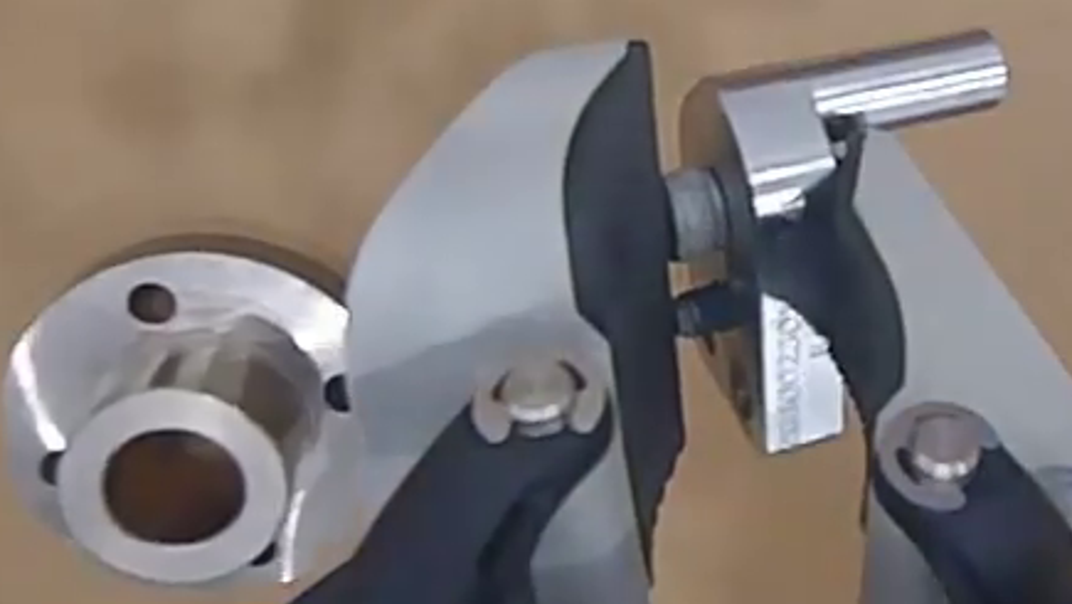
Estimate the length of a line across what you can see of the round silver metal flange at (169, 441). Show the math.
Physical size ≈ 5.0 cm
Opposite edges: (164, 585), (178, 245)
Apparent size = sqrt((178 - 164)^2 + (585 - 245)^2) = 340 px
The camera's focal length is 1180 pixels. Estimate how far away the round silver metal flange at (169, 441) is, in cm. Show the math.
Depth = focal length * physical size / apparent size = 1180 * 5.0 / 340 = 17.4 cm
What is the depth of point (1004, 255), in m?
0.192
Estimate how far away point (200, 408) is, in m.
0.163
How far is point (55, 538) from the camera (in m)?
0.183
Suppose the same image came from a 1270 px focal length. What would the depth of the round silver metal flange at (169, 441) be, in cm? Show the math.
Depth = focal length * physical size / apparent size = 1270 * 5.0 / 340 = 18.7 cm
